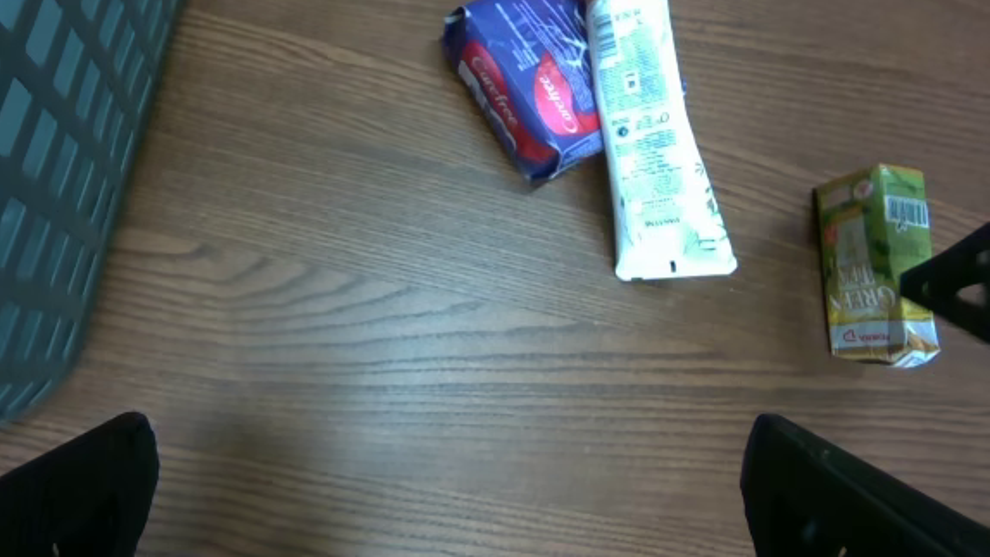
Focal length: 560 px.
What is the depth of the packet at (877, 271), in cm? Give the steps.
Actual size ≈ 13.5 cm
Opposite edges: (869, 169), (885, 363)
Size in pixels = √((885 - 869)² + (363 - 169)²) = 195 px
Depth = focal length × actual size / size in pixels = 560 × 13.5 / 195 = 38.8 cm
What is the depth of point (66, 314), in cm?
28.8
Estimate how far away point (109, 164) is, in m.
0.301
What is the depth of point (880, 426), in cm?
40.5
